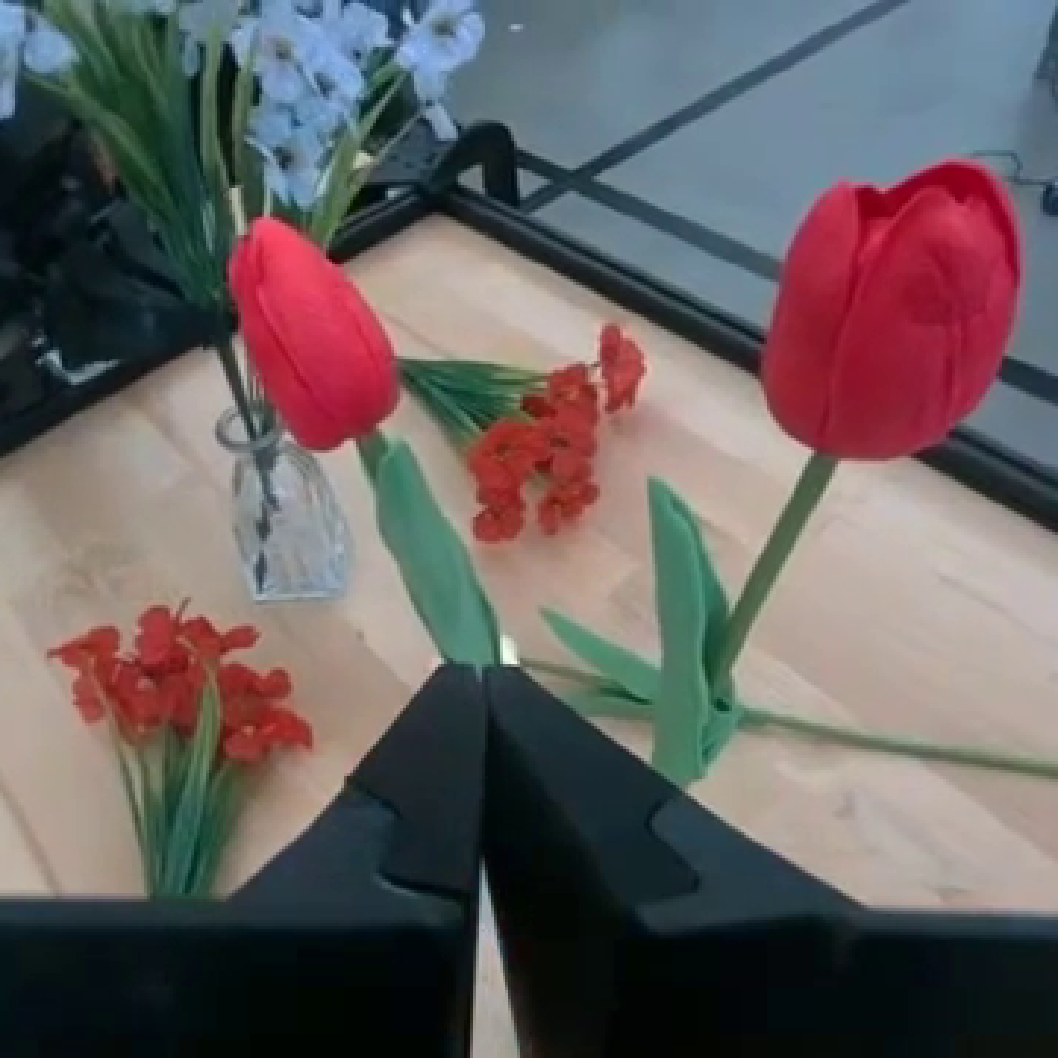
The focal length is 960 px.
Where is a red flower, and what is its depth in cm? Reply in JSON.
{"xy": [903, 274], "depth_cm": 13.3}
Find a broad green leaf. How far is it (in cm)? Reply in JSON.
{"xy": [445, 592], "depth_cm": 20.9}
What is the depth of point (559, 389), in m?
0.52
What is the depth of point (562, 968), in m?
0.07
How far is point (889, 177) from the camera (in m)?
2.24
